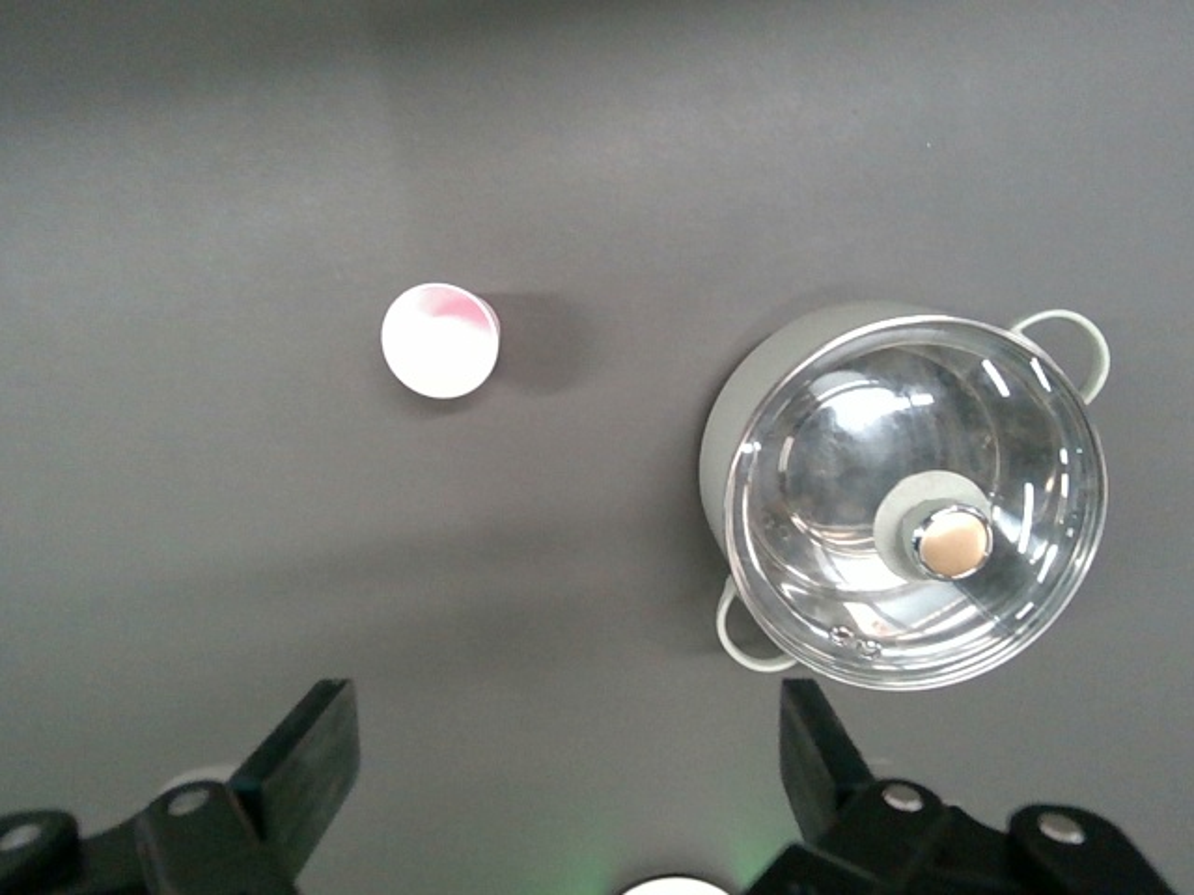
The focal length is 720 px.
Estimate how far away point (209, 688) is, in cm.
63.5
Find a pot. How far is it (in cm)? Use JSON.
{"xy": [915, 493], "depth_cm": 41.8}
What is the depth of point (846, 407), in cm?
50.3
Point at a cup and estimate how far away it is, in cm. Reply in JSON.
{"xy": [441, 338], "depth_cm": 52.4}
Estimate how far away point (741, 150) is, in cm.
53.0
